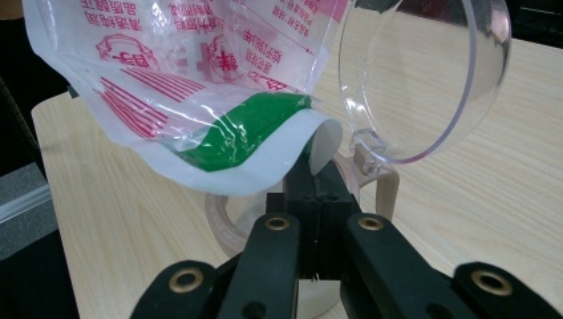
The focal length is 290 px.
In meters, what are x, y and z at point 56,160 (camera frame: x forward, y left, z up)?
(0.337, 0.264, -0.001)

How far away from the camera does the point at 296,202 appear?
0.266ft

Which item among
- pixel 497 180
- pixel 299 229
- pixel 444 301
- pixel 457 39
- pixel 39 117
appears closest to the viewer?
pixel 444 301

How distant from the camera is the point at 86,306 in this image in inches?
8.32

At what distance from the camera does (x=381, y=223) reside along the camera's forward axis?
0.242 feet

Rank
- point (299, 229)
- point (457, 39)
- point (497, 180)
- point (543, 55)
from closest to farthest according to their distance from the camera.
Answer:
point (299, 229) → point (457, 39) → point (497, 180) → point (543, 55)

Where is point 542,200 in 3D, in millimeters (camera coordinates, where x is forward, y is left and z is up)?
(230, -210, -33)

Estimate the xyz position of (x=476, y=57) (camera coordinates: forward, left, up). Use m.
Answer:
(0.082, -0.056, 0.029)

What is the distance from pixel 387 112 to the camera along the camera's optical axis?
150 mm

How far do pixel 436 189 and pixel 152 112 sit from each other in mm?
236

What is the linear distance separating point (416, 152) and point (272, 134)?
2.42 inches

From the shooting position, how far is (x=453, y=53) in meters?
0.127

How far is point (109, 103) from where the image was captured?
0.332ft

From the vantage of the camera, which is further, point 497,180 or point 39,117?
point 39,117

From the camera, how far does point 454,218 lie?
0.227 meters

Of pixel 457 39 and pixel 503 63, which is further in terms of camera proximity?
pixel 457 39

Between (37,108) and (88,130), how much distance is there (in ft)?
0.427

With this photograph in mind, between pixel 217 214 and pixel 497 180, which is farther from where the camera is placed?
pixel 497 180

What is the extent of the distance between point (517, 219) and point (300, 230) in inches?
9.16

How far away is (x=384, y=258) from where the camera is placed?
0.200 feet

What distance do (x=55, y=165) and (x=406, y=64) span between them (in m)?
0.377

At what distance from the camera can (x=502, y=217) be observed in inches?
8.79

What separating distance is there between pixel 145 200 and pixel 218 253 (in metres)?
0.101
